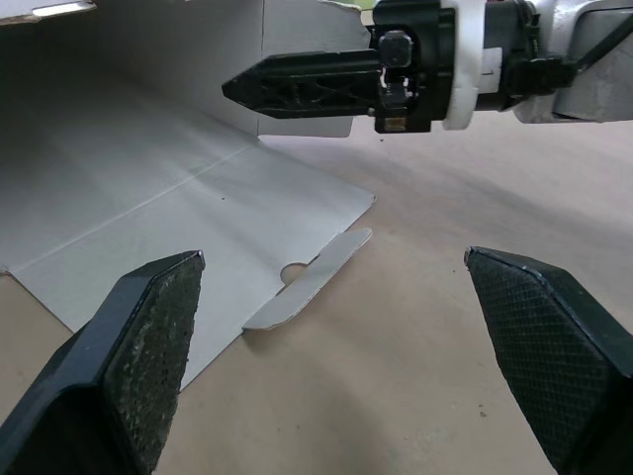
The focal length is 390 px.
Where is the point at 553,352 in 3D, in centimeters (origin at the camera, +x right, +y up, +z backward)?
(4.2, -2.1, -6.8)

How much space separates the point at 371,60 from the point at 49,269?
0.150 metres

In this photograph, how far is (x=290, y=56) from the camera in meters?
0.166

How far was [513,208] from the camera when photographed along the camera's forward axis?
0.229 metres

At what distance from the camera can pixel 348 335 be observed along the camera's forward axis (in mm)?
144

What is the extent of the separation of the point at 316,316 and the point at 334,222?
59mm

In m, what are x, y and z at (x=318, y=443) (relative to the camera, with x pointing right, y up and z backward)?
(0.000, -0.063, -0.114)

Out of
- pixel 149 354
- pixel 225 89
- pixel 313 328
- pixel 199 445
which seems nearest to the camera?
pixel 149 354

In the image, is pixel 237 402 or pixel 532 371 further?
pixel 237 402

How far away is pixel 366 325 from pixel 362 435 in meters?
0.042

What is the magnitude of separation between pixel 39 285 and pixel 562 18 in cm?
22.8

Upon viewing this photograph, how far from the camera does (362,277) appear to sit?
0.168 meters

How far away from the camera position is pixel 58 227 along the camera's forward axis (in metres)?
0.162

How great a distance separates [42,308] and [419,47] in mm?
175

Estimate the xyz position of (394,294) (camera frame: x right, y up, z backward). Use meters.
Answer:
(0.032, -0.026, -0.164)

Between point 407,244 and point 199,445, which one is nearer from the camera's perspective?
point 199,445

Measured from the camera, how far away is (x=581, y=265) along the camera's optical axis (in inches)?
7.74

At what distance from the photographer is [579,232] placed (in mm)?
219

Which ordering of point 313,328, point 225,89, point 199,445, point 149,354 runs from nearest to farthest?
point 149,354 → point 199,445 → point 313,328 → point 225,89

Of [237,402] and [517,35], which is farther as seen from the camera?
[517,35]

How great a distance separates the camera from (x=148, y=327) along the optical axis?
6.8 centimetres

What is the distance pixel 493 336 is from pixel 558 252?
0.462 feet

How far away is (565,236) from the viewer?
8.43 inches
